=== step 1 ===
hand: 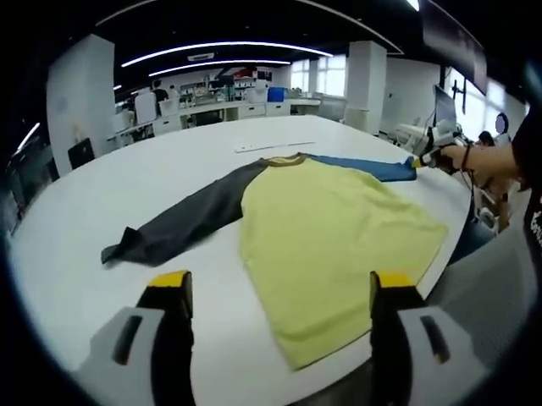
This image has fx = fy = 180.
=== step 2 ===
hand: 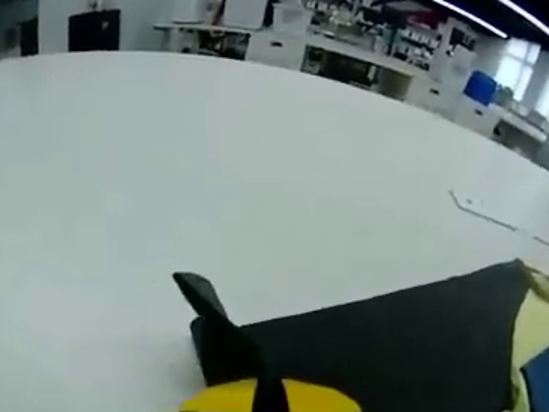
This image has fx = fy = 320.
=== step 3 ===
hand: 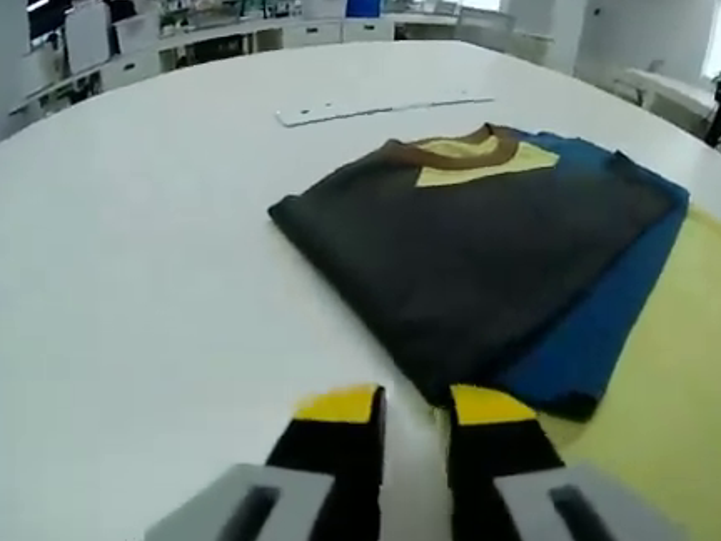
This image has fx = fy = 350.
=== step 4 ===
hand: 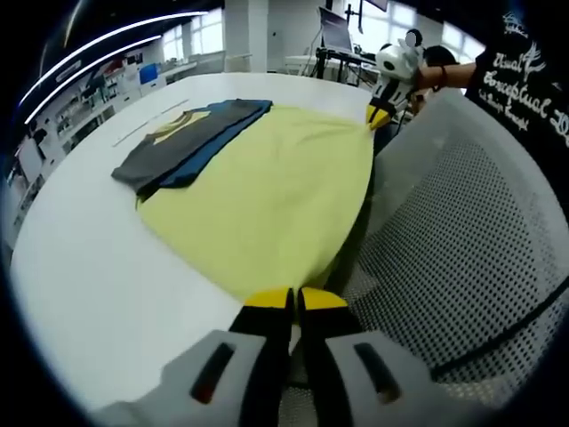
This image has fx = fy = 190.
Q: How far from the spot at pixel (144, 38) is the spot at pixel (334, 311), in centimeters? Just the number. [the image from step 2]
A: 277.4
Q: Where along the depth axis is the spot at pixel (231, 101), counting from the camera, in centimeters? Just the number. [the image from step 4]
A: 38.5
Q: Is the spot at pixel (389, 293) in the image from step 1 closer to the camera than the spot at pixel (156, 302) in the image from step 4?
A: yes
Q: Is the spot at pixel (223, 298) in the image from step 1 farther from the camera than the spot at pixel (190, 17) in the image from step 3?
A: no
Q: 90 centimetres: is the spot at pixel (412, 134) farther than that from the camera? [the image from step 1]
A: yes
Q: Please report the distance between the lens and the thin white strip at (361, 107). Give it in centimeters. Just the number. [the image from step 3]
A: 38.3
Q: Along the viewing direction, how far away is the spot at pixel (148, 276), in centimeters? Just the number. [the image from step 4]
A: 13.1
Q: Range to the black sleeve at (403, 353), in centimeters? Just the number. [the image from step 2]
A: 20.7
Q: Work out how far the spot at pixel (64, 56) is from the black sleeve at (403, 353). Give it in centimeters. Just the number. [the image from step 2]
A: 133.0
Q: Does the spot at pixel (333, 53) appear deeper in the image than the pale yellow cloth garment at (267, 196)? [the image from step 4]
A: yes
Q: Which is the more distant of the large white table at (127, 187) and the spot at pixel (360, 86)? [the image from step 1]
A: spot at pixel (360, 86)
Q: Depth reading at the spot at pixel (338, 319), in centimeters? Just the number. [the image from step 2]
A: 22.6
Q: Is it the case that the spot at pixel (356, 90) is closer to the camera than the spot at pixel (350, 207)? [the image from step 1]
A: no
